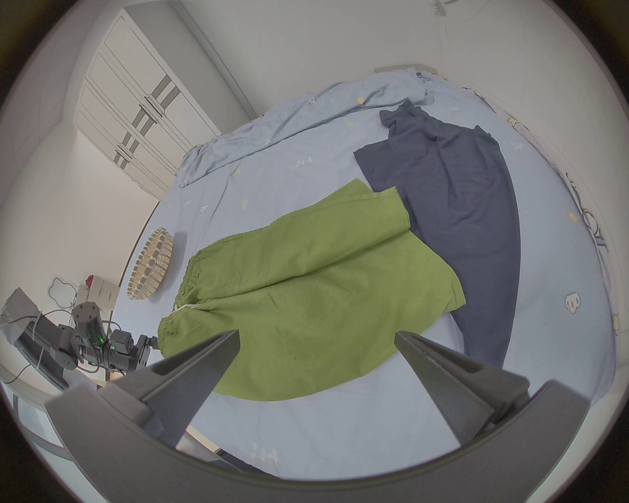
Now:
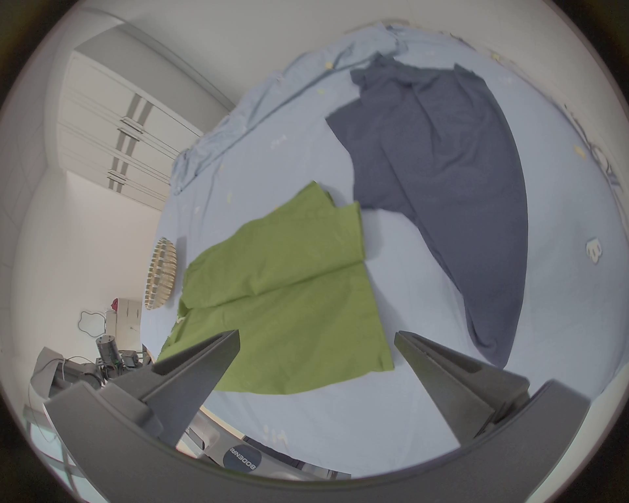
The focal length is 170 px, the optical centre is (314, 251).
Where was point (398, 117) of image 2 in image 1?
[422, 168]
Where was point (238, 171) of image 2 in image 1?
[256, 181]
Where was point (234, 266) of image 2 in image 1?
[246, 277]
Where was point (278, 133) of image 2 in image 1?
[304, 154]
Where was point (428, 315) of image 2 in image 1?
hidden
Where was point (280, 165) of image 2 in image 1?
[304, 186]
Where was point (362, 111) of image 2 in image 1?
[390, 155]
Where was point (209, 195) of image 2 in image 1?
[220, 196]
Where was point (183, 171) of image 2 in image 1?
[194, 166]
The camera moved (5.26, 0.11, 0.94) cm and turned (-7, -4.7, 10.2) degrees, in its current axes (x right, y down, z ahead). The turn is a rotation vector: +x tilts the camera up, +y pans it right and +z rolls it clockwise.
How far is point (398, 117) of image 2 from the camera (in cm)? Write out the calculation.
Match in image 1: (422, 168)
Lens distortion: too large to triangulate
Estimated depth ≈ 22.6 cm
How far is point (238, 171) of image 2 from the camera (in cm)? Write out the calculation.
Match in image 1: (256, 181)
Lens distortion: too large to triangulate
Estimated depth ≈ 46.2 cm
